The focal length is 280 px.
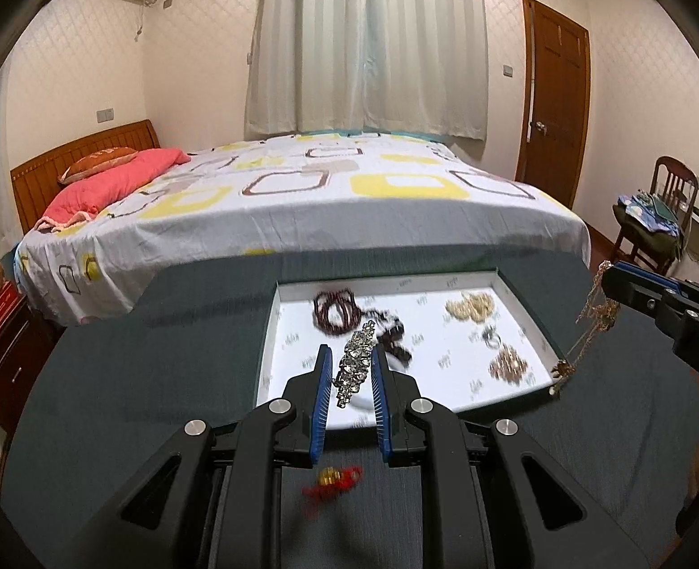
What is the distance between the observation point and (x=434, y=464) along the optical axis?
2.17 inches

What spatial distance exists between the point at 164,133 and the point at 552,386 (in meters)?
2.442

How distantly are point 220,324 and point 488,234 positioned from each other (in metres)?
0.533

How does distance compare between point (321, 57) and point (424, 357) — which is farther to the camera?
point (321, 57)

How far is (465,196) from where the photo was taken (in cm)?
53.3

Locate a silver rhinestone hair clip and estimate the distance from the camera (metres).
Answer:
(356,363), 0.119 metres

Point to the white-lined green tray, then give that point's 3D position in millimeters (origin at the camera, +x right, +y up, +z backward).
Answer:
(271,337), at (-90, -60, -307)

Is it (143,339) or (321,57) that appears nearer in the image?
(143,339)

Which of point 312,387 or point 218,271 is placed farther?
point 218,271

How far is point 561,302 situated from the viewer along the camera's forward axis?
1.204 ft

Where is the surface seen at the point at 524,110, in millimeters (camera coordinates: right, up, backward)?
(1360, 1362, -1523)

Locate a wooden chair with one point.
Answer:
[644,238]

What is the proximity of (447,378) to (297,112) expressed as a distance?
182.0 centimetres

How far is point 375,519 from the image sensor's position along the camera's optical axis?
159 millimetres

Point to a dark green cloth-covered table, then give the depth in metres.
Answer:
(127, 377), 0.257 metres

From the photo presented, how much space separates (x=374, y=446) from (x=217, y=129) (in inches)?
82.73

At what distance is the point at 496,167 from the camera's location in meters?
1.825

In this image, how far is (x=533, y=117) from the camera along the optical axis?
1.518 meters

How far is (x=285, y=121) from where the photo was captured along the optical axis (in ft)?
5.173

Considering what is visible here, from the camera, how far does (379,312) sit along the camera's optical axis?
35.5 cm

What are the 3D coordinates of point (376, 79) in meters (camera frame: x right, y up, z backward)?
(0.168, 1.314, -1.422)

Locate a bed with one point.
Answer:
[307,197]

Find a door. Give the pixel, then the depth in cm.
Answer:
(554,107), 143.0 cm
